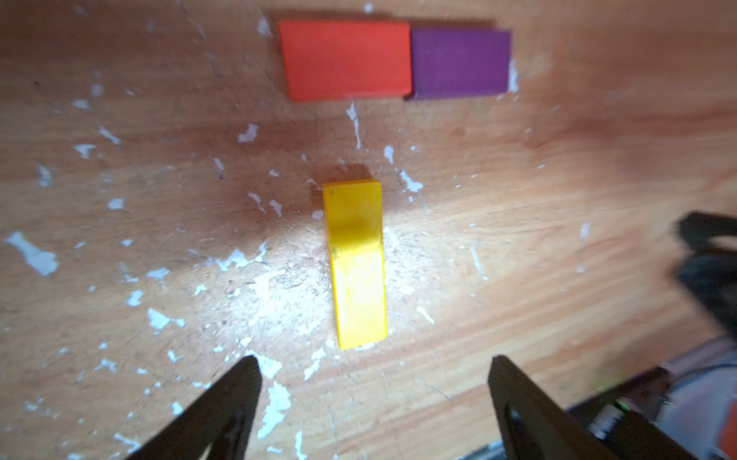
Input: In a horizontally flipped copy of this photo, is the red block at pixel (344,60) to the right or left of the purple block at pixel (461,64)?
Output: right
Input: If the purple block at pixel (461,64) slid straight away from the gripper, which way would it move across this image, left or right?
Output: right
Input: Scanning the photo from top to bottom, do you reach the yellow block at pixel (356,263) before the purple block at pixel (461,64)?
Output: no
